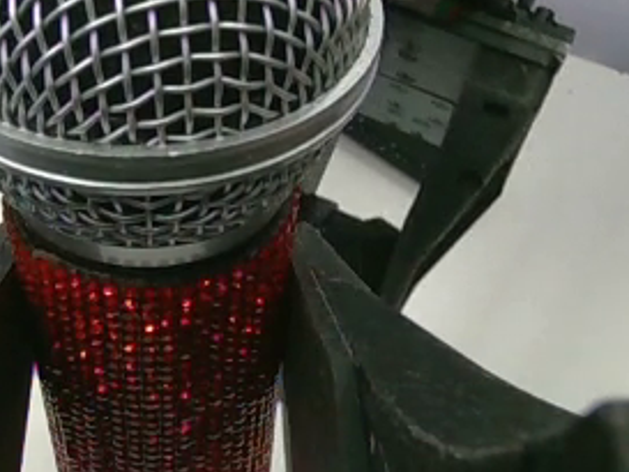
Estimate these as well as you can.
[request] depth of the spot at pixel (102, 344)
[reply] 11.5 cm
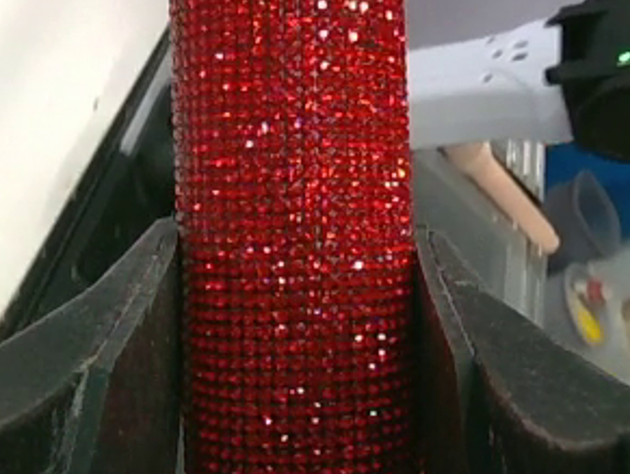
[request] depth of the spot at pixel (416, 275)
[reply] 12.4 cm
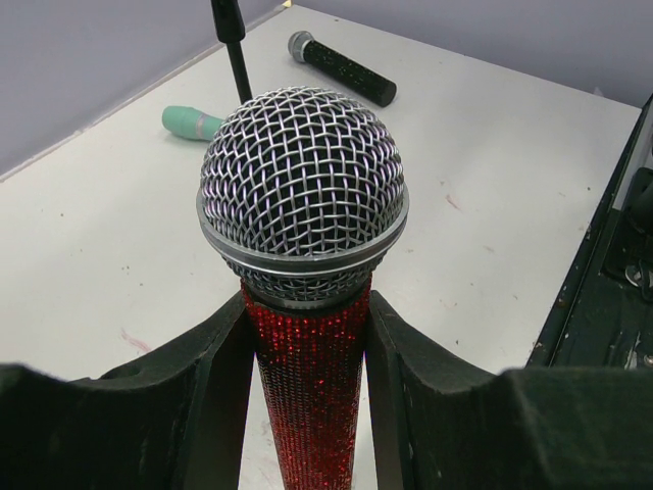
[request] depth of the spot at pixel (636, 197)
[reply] 50.1 cm
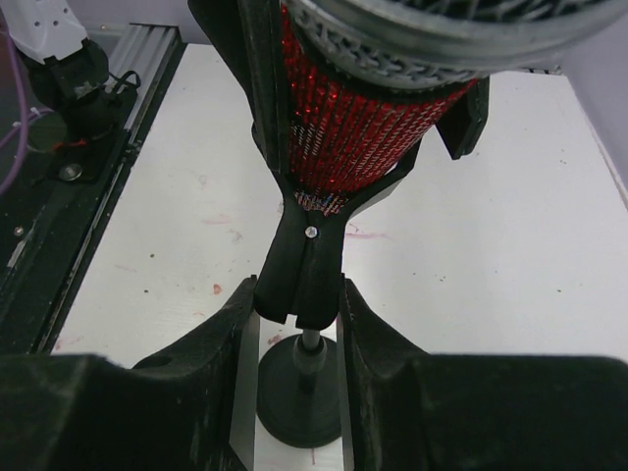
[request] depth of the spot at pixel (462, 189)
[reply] 54.5 cm
